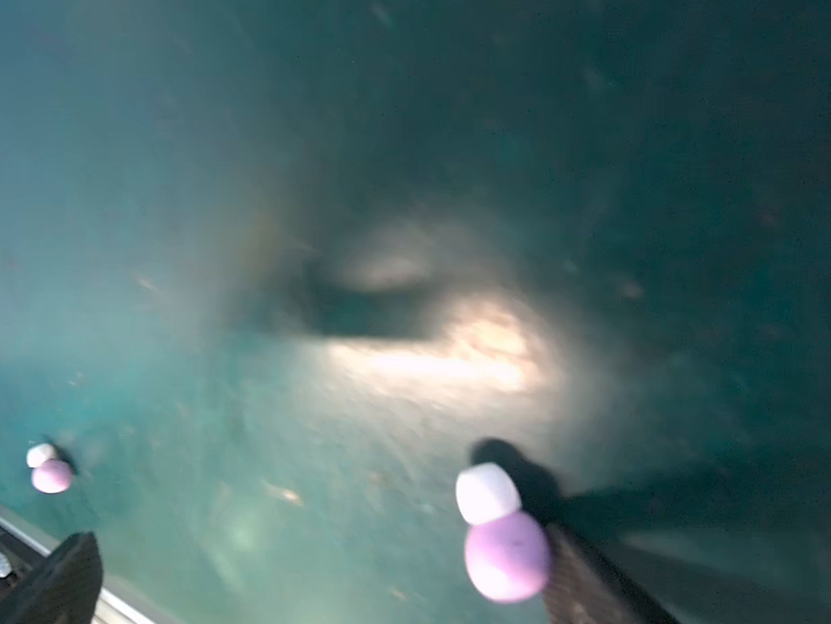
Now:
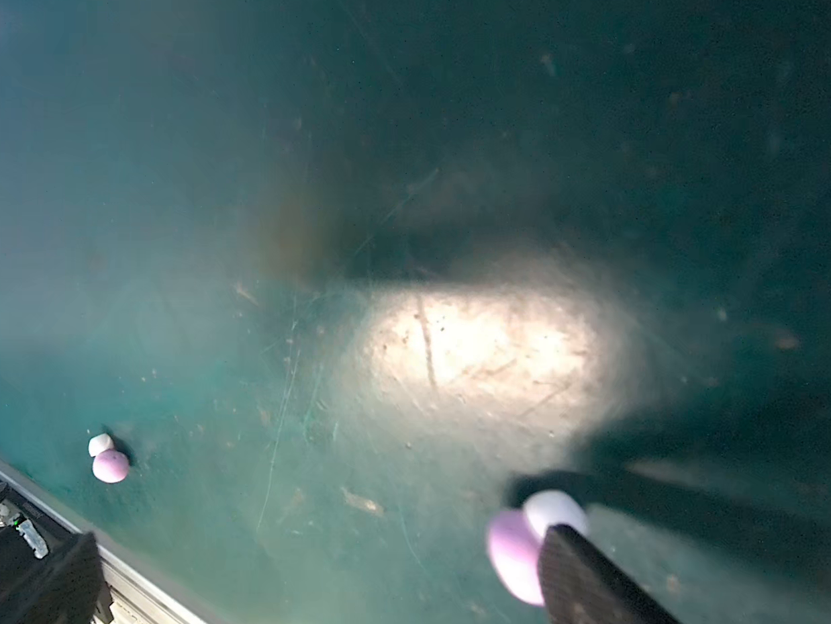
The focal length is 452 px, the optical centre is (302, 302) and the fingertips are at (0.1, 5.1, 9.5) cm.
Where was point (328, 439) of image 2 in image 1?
[242, 429]
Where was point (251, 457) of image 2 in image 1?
[178, 455]
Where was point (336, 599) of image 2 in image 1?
[274, 594]
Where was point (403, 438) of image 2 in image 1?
[307, 422]
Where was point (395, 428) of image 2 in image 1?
[299, 412]
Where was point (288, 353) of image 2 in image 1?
[199, 345]
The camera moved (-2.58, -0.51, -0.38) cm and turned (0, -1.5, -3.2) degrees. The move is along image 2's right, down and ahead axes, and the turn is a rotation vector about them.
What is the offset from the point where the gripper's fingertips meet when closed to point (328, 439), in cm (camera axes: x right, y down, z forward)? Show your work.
In image 1: (242, 429)
Lens distortion: small
Corrected for the turn = (242, 429) rotated by (0, 1.5, 3.2) degrees = (247, 425)
Shift in x = 247 - 328 = -81 px
Pixels from centre = 247 - 302 = -55 px
Depth = (focal length * move right - pixels from centre * move ahead) / shift = (452 * (-2.58) - (-55) * (-0.38)) / (-81) = (-1166.16 - 20.9) / (-81) = -1187.06 / (-81) = 14.7 cm
Right of the camera ~ 0.9 cm
Down from the camera ~ 4.1 cm
Offset = (right, down, depth) - fingertips = (0.9, 4.1, 14.7) - (0.1, 5.1, 9.5) = (0.8, -1.0, 5.2) cm
Between the fingers? no
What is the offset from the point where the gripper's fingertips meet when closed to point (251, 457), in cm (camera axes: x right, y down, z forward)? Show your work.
In image 1: (178, 455)
Lens distortion: small
Corrected for the turn = (178, 455) rotated by (0, 1.5, 3.2) degrees = (182, 447)
Shift in x = 182 - 251 = -69 px
Pixels from centre = 182 - 302 = -120 px
Depth = (focal length * move right - pixels from centre * move ahead) / shift = (452 * (-2.58) - (-120) * (-0.38)) / (-69) = (-1166.16 - 45.6) / (-69) = -1211.76 / (-69) = 17.6 cm
Right of the camera ~ -2.0 cm
Down from the camera ~ 5.7 cm
Offset = (right, down, depth) - fingertips = (-2.0, 5.7, 17.6) - (0.1, 5.1, 9.5) = (-2.1, 0.6, 8.1) cm
Between the fingers? no
